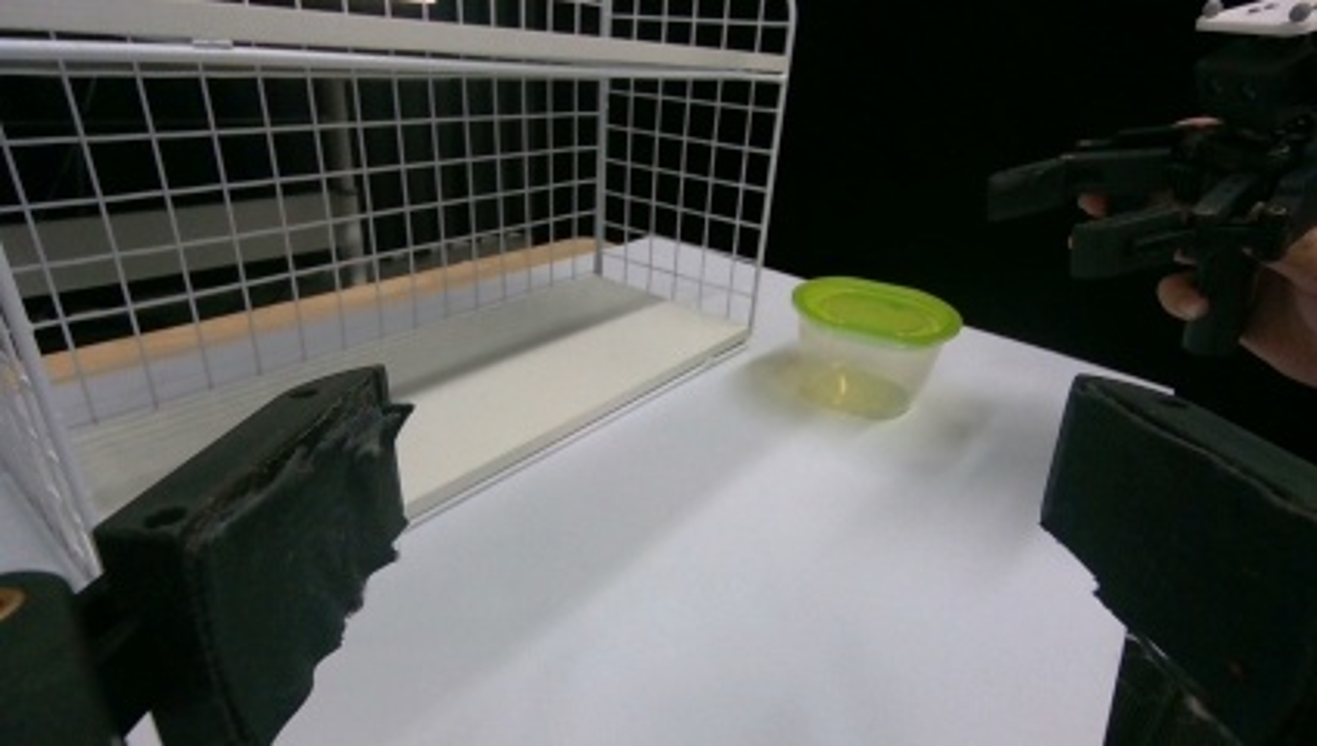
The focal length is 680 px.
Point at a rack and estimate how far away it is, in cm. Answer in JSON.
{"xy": [423, 194], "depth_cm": 53.7}
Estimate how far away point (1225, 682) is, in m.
0.065
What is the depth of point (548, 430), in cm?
35.0
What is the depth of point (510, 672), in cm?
23.1
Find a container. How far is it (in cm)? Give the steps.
Pixel: (858, 327)
Edge pixels: (798, 336), (933, 360)
Apparent size = sqrt((933 - 798)^2 + (360 - 336)^2) = 137 px
Real size ≈ 7.7 cm
Depth = focal length * real size / apparent size = 680 * 7.7 / 137 = 38.2 cm
